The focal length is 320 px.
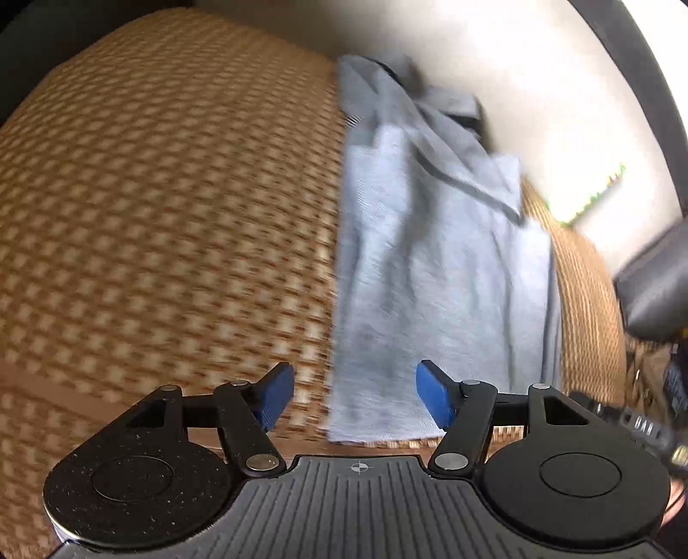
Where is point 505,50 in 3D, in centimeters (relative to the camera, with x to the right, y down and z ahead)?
(25.4, -38.4, 35.7)

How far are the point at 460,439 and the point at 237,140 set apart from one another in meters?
0.219

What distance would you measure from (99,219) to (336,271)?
0.156 meters

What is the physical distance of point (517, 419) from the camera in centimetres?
8.2

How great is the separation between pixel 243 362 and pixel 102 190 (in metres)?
0.135

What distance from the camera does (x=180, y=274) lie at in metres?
0.158

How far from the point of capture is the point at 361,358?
199 millimetres

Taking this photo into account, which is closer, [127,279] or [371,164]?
[127,279]

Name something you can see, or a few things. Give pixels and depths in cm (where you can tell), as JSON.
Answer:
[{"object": "woven brown-and-cream mat", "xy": [172, 215], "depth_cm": 16.3}, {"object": "light blue-grey garment", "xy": [438, 258]}, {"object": "white wall", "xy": [537, 86], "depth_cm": 38.8}]

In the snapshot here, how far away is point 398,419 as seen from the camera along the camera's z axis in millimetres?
197

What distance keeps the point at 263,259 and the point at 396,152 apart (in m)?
0.156

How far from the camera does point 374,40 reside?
14.39 inches

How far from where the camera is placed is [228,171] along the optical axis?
189mm

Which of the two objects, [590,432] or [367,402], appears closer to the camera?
[590,432]

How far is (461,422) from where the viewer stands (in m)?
0.073

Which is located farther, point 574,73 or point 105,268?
point 574,73

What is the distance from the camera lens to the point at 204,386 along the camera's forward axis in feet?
0.492

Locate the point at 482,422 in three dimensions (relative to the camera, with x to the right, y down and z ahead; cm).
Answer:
(3.5, 3.4, 7.3)
